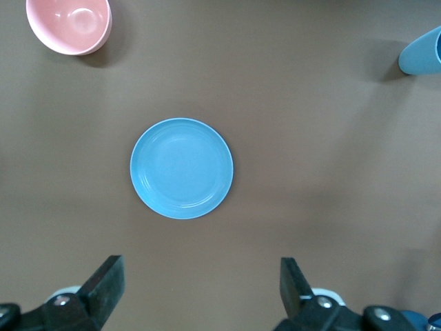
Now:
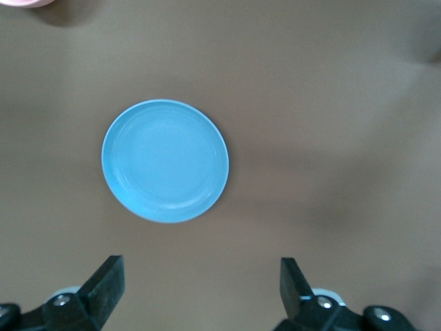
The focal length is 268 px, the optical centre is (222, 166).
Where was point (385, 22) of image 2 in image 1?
[344, 53]
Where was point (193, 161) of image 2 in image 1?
[204, 166]
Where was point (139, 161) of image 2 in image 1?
[160, 169]
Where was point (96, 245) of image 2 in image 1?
[122, 245]
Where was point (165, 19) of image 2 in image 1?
[179, 58]
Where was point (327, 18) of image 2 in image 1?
[301, 52]
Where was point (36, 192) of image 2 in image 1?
[73, 200]
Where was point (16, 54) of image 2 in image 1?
[64, 89]
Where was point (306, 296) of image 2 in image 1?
on the gripper
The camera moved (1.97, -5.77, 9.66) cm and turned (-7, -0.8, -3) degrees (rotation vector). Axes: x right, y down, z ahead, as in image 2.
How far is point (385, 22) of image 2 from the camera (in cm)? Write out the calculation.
Match in image 1: (344, 53)
Lens distortion: small
With the camera's turn undone = (344, 53) rotated by (7, 0.8, 3) degrees = (363, 18)
Disparity in x = 363 - 385 = -22 px
Pixels from centre = 363 - 222 = 141 px
Depth = (focal length * move right - pixels from centre * move ahead) / disparity = (268 * 1.97 - 141 * 9.66) / (-22) = (527.96 - 1362.06) / (-22) = -834.1 / (-22) = 37.9 cm
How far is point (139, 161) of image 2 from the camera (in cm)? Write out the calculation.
Match in image 1: (160, 169)
Lens distortion: small
With the camera's turn undone = (160, 169) rotated by (7, 0.8, 3) degrees = (164, 133)
Disparity in y = 133 - 161 = -28 px
Pixels from centre = 133 - 166 = -33 px
Depth = (focal length * move down - pixels from centre * move ahead) / disparity = (268 * (-5.77) - (-33) * 9.66) / (-28) = (-1546.36 - (-318.78)) / (-28) = -1227.58 / (-28) = 43.8 cm
